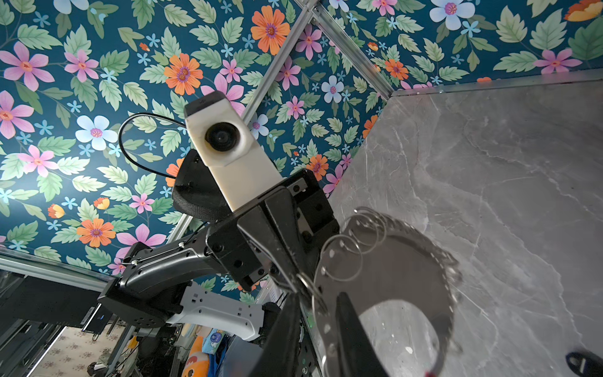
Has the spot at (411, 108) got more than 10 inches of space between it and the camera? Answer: yes
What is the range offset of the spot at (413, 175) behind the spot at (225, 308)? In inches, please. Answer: 3.1 inches
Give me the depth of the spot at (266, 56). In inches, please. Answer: 26.4 inches
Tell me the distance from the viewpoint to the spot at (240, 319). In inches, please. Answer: 18.7 inches
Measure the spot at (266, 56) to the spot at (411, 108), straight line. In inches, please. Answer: 18.9 inches
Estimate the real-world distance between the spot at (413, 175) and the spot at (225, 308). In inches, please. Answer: 20.7 inches
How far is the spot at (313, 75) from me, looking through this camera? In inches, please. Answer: 29.0 inches
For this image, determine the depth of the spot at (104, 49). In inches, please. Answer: 21.3 inches
